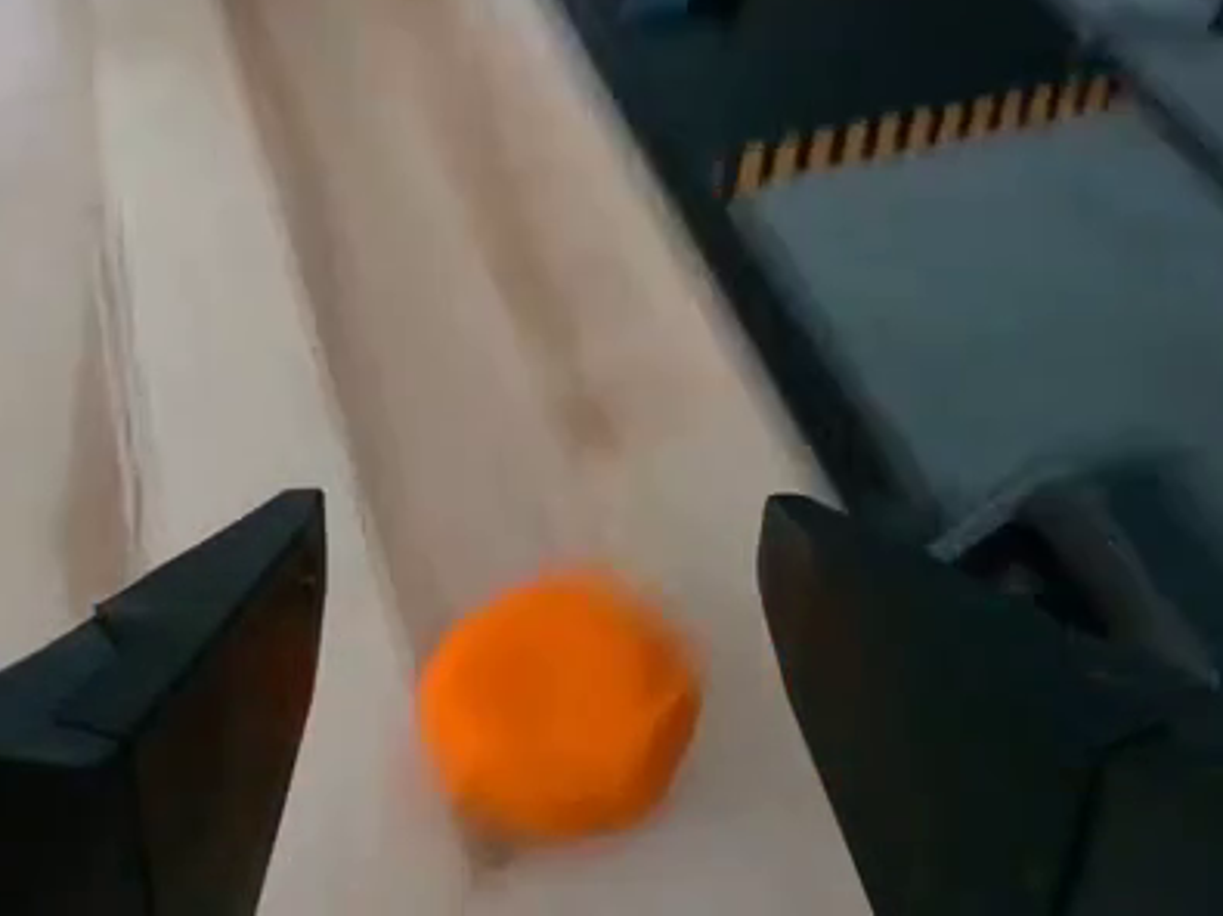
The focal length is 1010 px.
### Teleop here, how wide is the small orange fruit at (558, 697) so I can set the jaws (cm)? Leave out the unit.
4.4

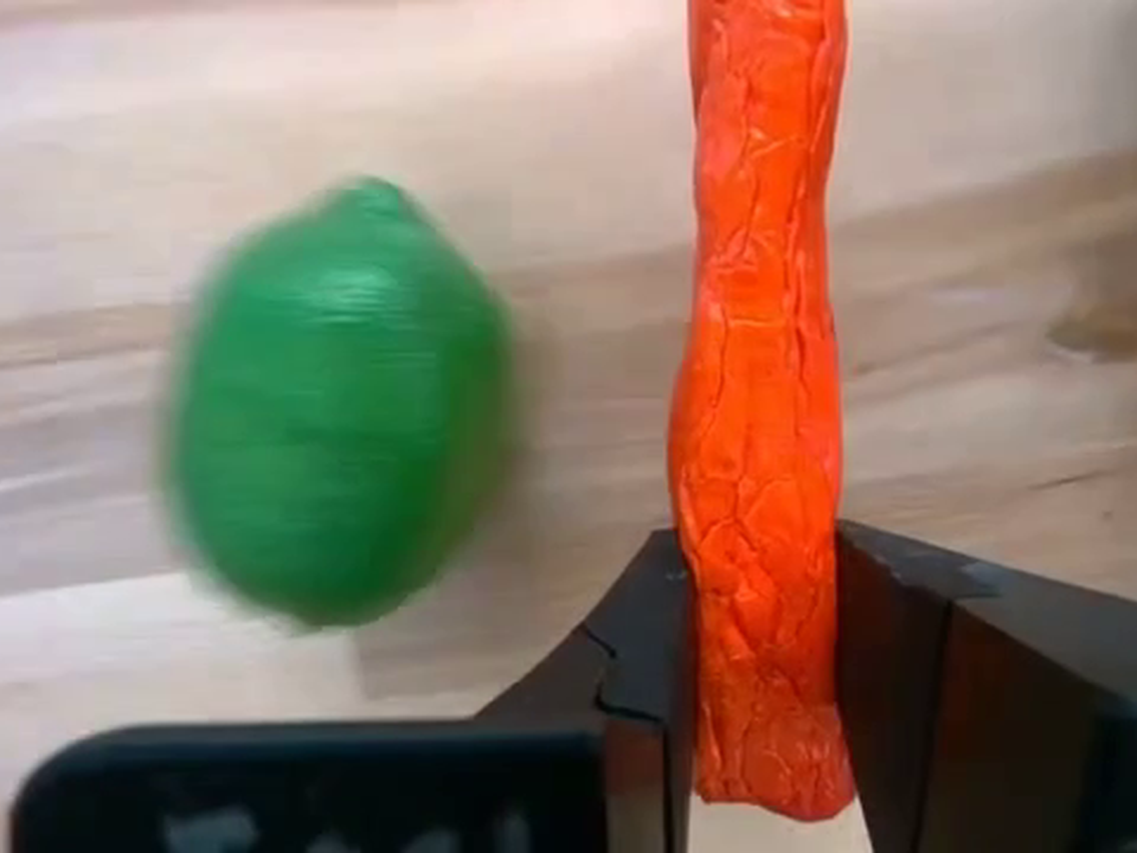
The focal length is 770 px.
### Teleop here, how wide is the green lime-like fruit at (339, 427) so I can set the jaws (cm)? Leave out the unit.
5.6

